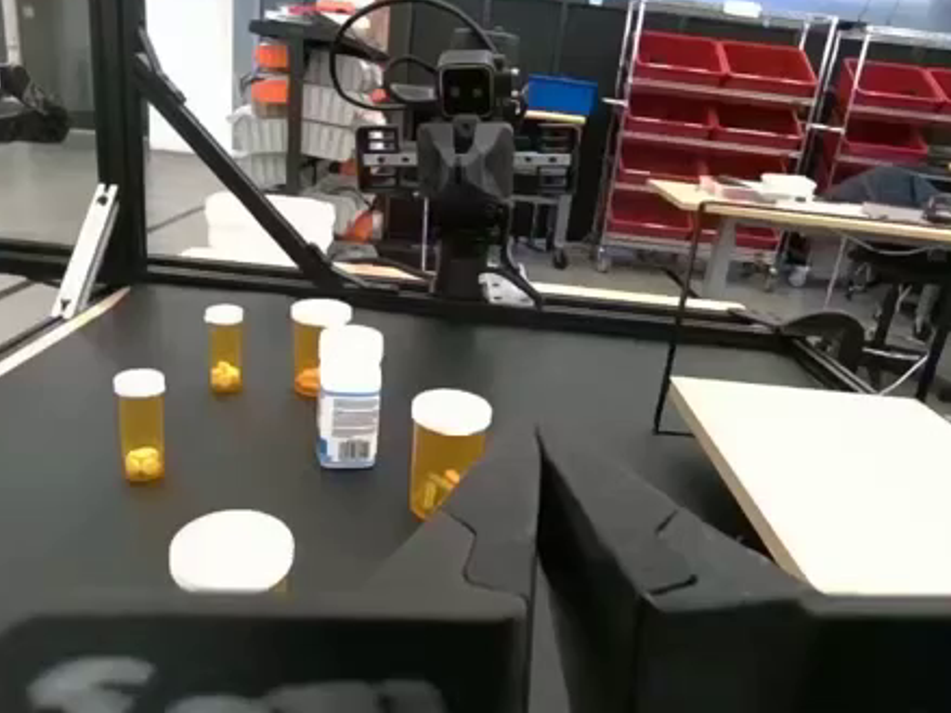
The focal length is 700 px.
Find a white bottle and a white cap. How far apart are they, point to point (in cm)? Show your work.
White bottle: pixel (352, 343), depth ≈ 43.5 cm
White cap: pixel (235, 547), depth ≈ 26.5 cm
Offset across the image ≈ 7.5 cm
Depth offset = 43.5 - 26.5 = 17.0 cm
Straight-line distance = √(offset across the image² + depth offset²) = √(7.5² + 17.0²) = 18.6 cm
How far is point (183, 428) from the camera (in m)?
0.480
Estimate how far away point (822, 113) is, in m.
4.289
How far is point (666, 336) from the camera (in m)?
0.759
